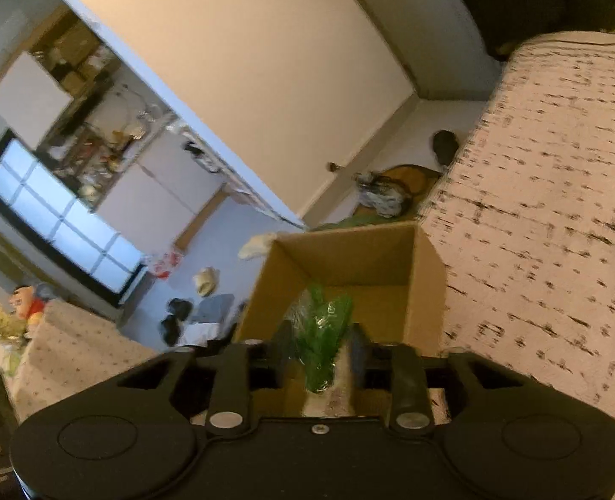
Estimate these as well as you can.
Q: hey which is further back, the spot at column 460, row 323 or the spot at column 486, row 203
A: The spot at column 486, row 203
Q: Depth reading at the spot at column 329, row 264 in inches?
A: Approximately 12.5 inches
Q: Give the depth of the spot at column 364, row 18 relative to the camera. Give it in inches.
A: Approximately 45.0 inches
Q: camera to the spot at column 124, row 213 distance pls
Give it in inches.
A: Approximately 77.9 inches
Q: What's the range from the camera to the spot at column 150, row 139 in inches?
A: Approximately 75.6 inches
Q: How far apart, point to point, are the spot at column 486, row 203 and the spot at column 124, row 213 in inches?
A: Approximately 88.7 inches
